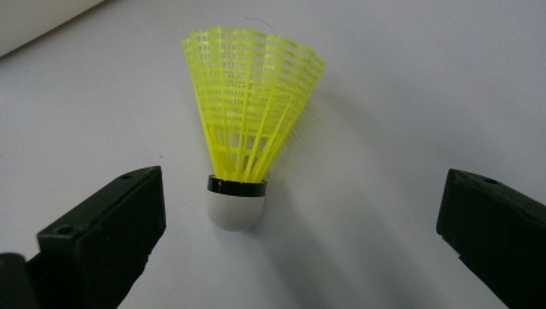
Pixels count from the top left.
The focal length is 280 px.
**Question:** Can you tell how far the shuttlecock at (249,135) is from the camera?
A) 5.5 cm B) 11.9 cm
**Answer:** B)

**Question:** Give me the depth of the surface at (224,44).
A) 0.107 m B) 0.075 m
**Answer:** A)

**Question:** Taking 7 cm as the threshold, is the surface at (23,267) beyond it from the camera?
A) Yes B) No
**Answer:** B)

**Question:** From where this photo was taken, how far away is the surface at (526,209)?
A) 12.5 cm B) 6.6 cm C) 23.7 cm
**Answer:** B)

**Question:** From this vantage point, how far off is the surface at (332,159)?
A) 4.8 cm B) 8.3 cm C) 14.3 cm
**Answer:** C)

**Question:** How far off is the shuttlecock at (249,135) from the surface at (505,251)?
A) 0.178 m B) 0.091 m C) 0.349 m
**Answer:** B)

